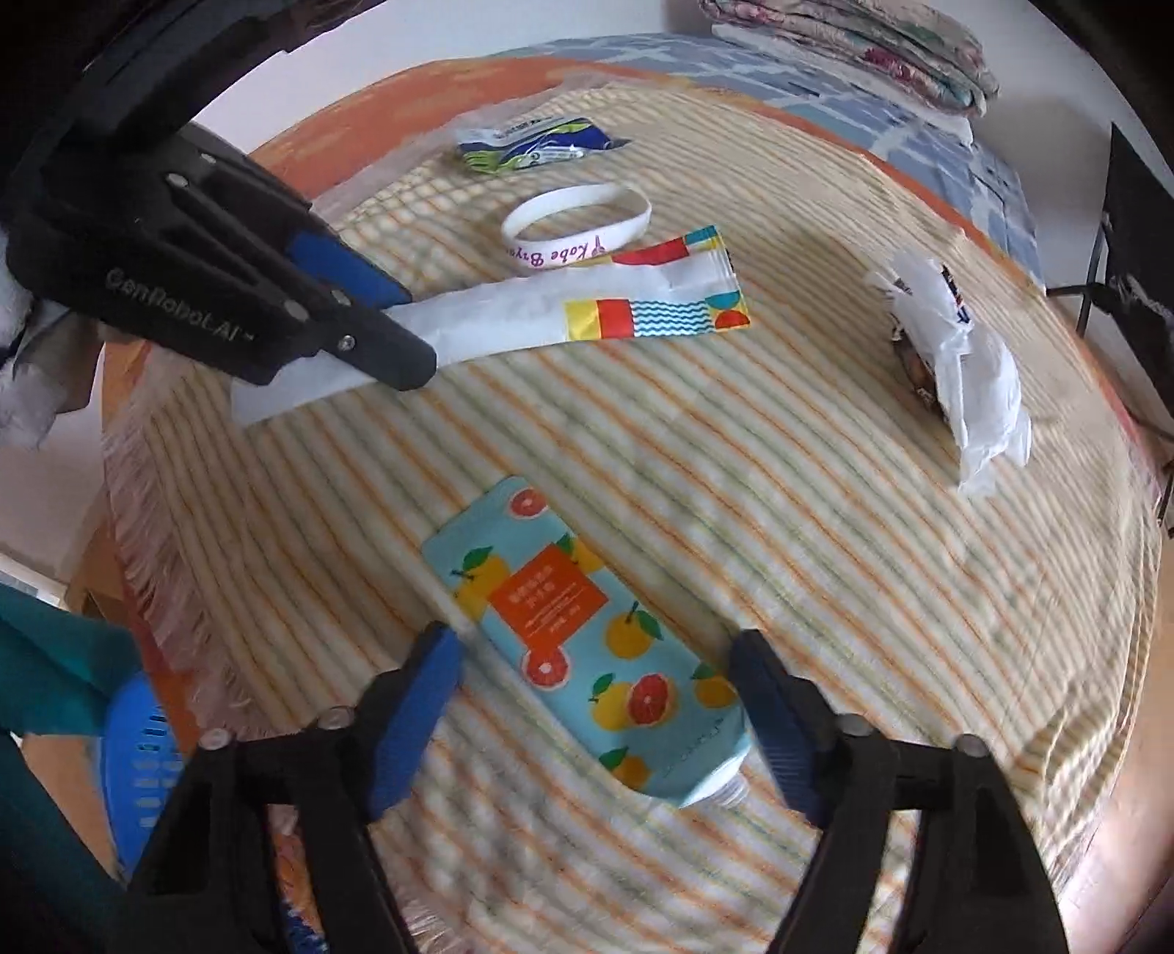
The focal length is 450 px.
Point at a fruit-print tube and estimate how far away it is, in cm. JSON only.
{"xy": [658, 720], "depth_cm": 10.3}
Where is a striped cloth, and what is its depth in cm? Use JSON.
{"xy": [768, 478], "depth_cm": 13.3}
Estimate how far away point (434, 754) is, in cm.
10.7
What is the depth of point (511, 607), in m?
0.12
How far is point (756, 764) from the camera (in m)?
0.10
